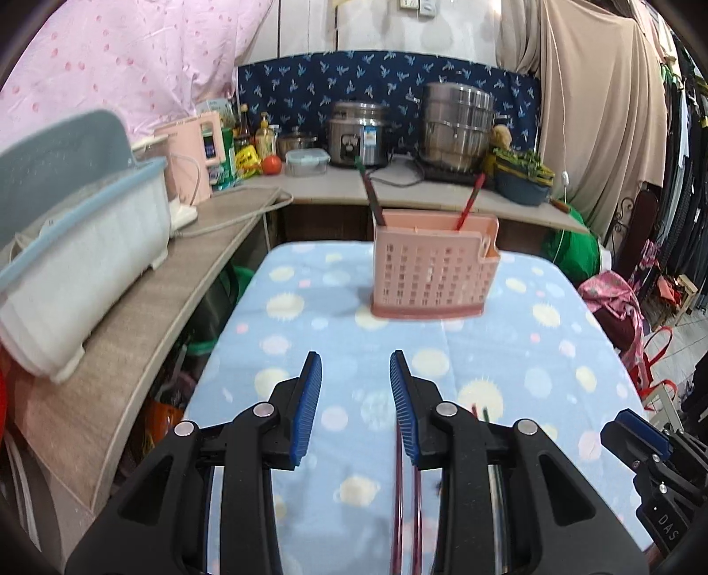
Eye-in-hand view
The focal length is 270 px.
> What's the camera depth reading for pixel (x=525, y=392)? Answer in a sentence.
In camera coordinates, pixel (x=525, y=392) has a depth of 285 millimetres.
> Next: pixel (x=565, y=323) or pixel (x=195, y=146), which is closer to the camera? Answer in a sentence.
Between pixel (x=565, y=323) and pixel (x=195, y=146), the one closer to the camera is pixel (x=565, y=323).
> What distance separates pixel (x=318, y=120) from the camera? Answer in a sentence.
From the viewpoint of this photo, pixel (x=318, y=120) is 1087 millimetres away.
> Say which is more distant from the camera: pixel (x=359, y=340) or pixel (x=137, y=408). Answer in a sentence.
Checking pixel (x=359, y=340) against pixel (x=137, y=408), the farther from the camera turns out to be pixel (x=359, y=340).
